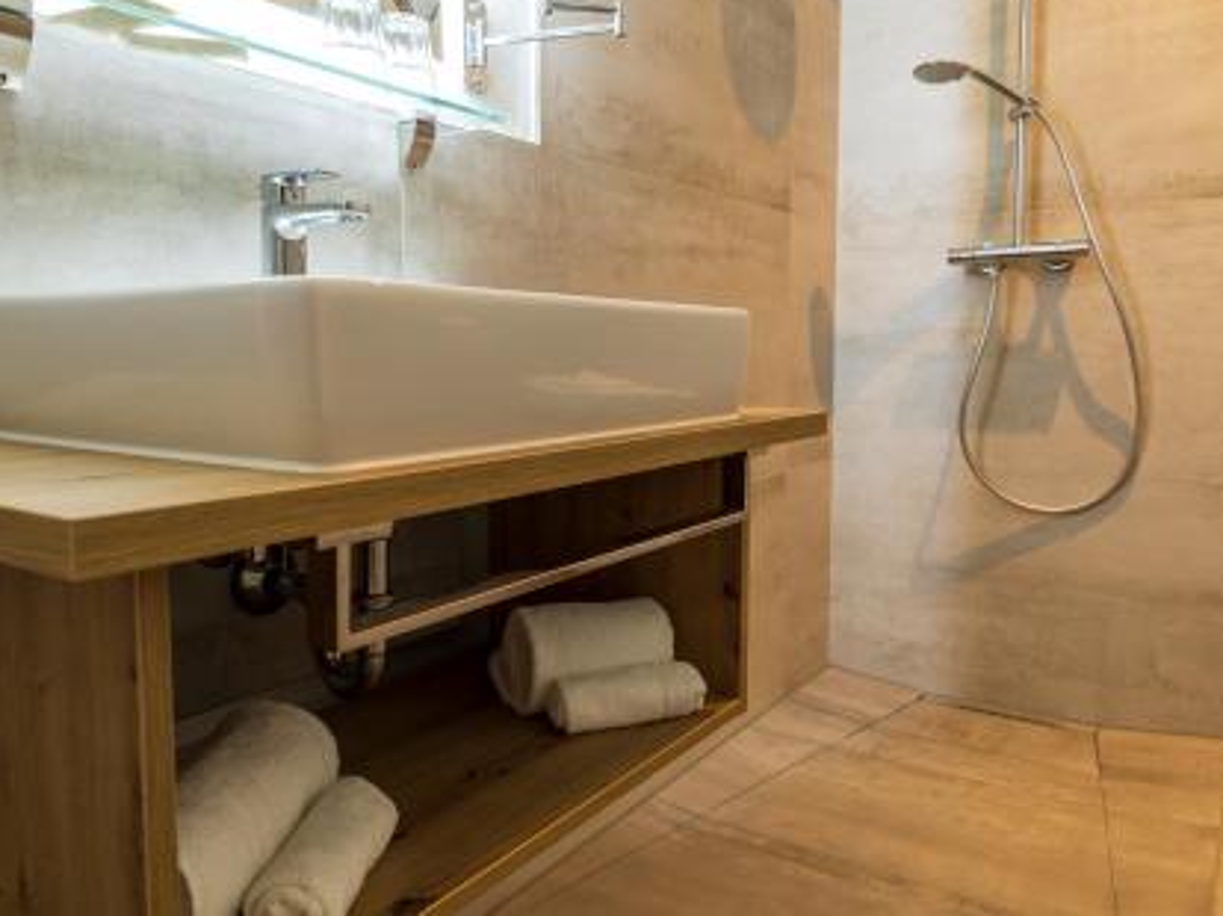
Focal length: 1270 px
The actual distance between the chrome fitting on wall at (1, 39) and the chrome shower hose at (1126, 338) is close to 160.6 centimeters.
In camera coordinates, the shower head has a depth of 185.7 centimeters.
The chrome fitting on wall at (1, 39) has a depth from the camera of 103.2 centimeters.
